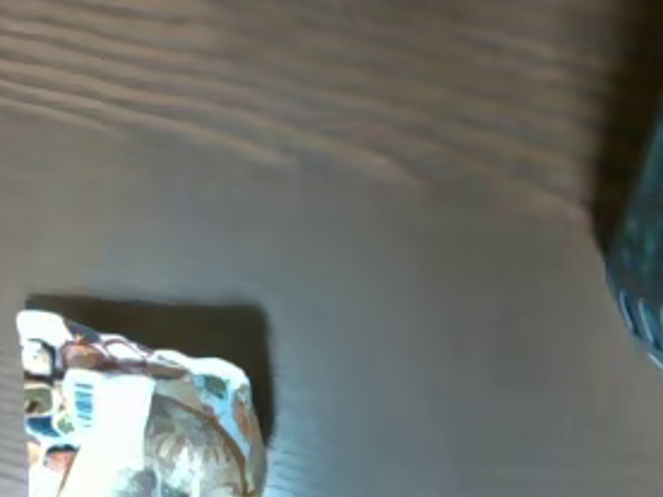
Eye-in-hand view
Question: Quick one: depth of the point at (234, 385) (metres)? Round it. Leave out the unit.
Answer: 0.32

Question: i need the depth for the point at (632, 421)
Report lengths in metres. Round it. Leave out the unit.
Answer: 0.38

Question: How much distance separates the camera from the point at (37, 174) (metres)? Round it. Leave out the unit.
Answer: 0.35

